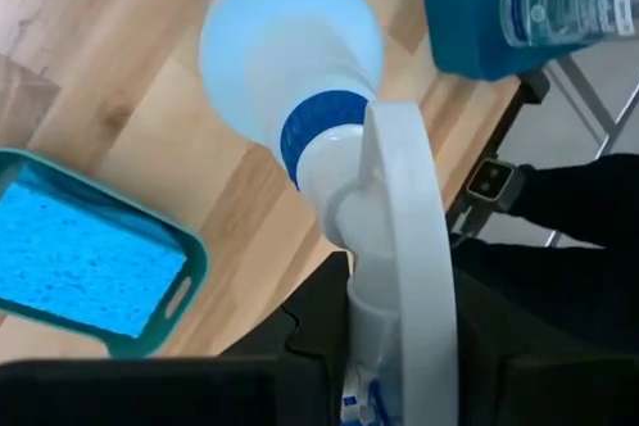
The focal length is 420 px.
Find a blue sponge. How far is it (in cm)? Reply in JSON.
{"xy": [48, 258], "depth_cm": 23.5}
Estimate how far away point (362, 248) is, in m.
0.083
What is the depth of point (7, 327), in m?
0.295
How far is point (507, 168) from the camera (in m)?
0.440
